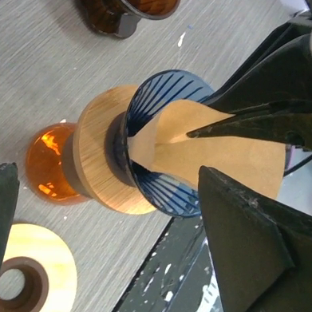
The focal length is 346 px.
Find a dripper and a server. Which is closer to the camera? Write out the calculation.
Dripper: pixel (167, 87), depth ≈ 22.9 cm
Server: pixel (49, 164), depth ≈ 36.1 cm
Comparison: 22.9 < 36.1
Closer to the camera: dripper
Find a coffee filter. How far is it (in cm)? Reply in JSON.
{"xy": [221, 158], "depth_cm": 19.7}
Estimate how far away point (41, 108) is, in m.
0.380
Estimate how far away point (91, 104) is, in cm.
25.3
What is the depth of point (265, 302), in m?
0.084
